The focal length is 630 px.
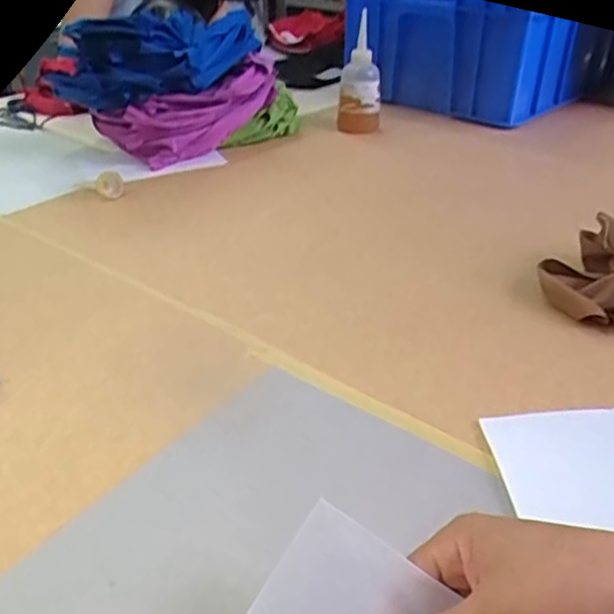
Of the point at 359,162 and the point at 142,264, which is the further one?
the point at 359,162

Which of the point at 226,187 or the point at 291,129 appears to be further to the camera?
the point at 291,129

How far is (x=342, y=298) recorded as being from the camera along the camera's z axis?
558 mm

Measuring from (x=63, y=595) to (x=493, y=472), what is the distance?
255 millimetres

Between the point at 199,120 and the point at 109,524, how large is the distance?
0.57 meters

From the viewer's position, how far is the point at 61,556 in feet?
1.13

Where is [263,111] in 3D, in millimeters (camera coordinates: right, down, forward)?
(-59, -265, 861)

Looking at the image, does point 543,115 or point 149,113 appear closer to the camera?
point 149,113

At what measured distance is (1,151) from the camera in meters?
0.89

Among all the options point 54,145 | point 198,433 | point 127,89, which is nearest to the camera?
point 198,433

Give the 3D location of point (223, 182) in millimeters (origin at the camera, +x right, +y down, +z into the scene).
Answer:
(-102, -153, 782)

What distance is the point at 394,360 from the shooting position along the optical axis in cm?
48.9

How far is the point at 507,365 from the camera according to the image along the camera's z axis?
1.568 ft

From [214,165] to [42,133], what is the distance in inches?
11.76

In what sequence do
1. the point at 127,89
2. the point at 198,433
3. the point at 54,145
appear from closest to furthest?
the point at 198,433 < the point at 127,89 < the point at 54,145

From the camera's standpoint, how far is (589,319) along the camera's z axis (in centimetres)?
51.2

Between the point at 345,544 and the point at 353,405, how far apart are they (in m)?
0.16

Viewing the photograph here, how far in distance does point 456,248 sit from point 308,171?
28.0 centimetres

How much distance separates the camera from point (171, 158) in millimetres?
803

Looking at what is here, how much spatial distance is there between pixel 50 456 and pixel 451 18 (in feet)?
2.69

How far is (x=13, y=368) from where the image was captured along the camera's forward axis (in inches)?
18.97

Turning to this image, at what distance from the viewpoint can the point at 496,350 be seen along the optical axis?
1.607 ft

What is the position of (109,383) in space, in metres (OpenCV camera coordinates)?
(-0.146, 0.056, 0.469)
